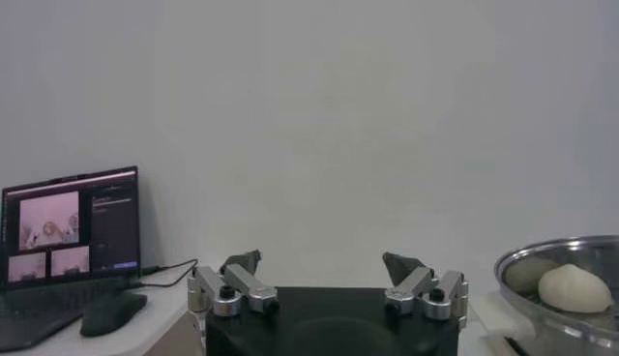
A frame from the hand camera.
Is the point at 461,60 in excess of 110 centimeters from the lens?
No.
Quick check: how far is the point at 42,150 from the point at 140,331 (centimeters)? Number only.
61.1
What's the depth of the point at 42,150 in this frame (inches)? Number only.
30.7
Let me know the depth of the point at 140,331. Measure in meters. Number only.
0.447
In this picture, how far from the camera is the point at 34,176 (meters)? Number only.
0.784
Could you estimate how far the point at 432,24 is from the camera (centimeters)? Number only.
68.1
